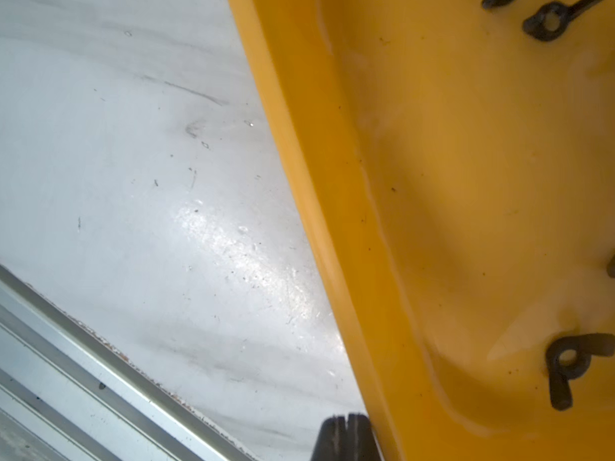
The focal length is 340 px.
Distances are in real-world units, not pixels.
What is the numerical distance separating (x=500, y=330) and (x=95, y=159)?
0.635ft

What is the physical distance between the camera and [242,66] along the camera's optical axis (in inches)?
5.87

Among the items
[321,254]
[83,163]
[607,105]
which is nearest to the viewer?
[321,254]

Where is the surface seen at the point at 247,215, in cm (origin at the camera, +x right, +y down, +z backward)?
(-2.5, -0.6, -15.6)

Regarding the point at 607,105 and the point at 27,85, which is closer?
the point at 607,105

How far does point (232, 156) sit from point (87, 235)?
0.080 meters

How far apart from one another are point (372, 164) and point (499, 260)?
0.065 m

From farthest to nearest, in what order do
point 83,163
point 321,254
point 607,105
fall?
point 83,163 > point 607,105 > point 321,254

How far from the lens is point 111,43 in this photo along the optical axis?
16.0cm

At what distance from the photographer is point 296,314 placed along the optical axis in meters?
0.157

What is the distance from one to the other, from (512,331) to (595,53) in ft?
0.346

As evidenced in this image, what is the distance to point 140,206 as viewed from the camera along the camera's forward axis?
16.6cm

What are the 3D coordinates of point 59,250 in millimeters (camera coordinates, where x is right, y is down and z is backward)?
(-117, 9, -178)

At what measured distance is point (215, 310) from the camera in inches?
6.49

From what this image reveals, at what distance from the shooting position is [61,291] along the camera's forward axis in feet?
0.592

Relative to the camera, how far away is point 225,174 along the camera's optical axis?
156 millimetres

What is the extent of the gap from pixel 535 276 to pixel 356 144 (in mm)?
90

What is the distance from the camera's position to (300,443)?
16.4 centimetres

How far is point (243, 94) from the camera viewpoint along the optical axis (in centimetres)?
15.0

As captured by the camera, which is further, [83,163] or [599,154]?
[83,163]

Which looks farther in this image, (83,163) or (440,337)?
(83,163)

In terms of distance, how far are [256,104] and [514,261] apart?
0.124 m

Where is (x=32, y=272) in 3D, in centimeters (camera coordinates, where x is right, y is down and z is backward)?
(-13.2, 2.0, -18.2)
